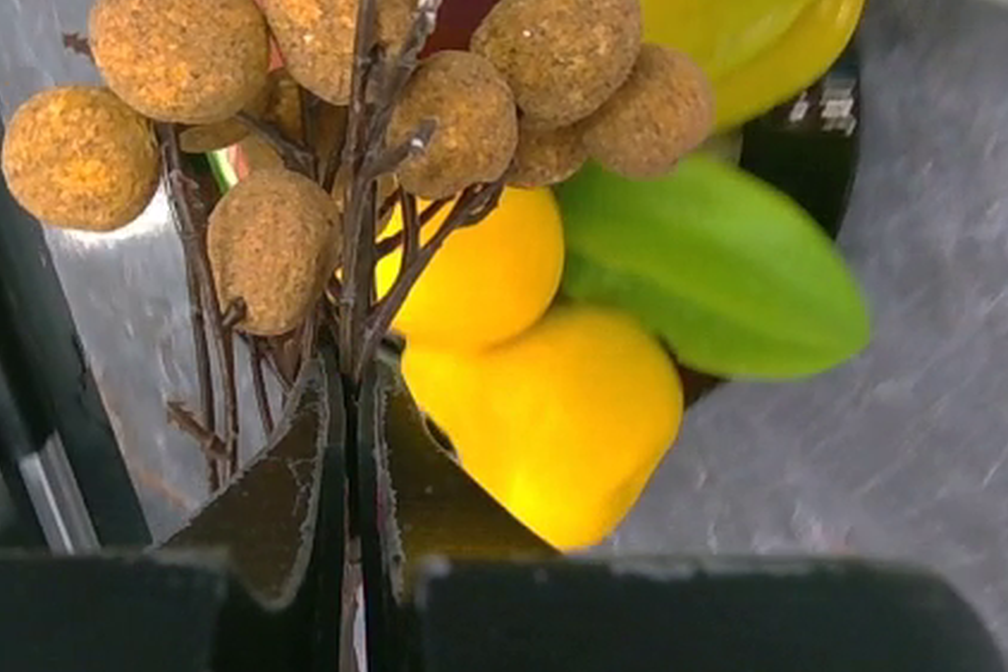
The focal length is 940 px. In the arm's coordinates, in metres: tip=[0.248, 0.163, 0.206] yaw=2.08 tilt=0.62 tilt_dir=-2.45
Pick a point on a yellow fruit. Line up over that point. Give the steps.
Yellow fruit: pixel (493, 280)
Where the gripper would land: (428, 179)
Gap right in the picture: about 0.023 m
Gap up in the picture: about -0.013 m
Picture right, in the arm's axes = (cos(yaw), sin(yaw)) = (cos(2.08), sin(2.08)) = (-0.487, 0.873)
Picture up, in the arm's axes = (-sin(yaw), cos(yaw)) = (-0.873, -0.487)
Move = gap right * picture right + gap up * picture up = 0.023 * (-0.487, 0.873) + (-0.013) * (-0.873, -0.487) = (0.000, 0.026) m
New position = tip + move = (0.248, 0.163) + (0.000, 0.026) = (0.248, 0.189) m
Length of the move = sqrt(0.000^2 + 0.026^2) = 0.026 m
Lined up before the move (within 0.02 m)? 0.026 >= 0.02, so no
